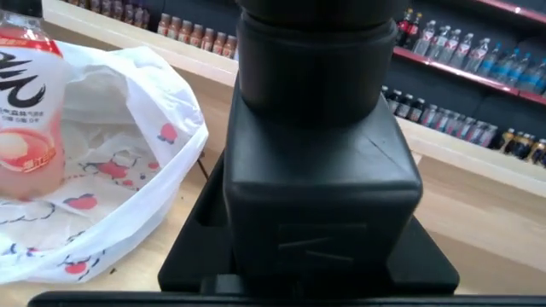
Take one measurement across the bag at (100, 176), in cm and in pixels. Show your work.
Actual size ~ 26.5 cm
Edge pixels: (61, 281), (148, 48)
Size in the image = sqrt((148 - 61)**2 + (281 - 48)**2) = 249 px
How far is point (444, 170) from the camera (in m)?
0.46
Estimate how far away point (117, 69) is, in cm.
33.3
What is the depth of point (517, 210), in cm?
46.0
